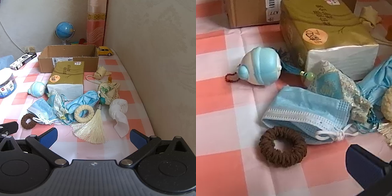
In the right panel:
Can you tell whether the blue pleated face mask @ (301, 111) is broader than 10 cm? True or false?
false
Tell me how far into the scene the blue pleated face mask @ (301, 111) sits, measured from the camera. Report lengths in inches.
9.8 in
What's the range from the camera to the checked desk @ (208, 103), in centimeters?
29.5 cm
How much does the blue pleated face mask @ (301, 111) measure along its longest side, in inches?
3.9 in
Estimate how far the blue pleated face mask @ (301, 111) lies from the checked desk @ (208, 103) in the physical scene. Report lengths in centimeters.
11.5 cm
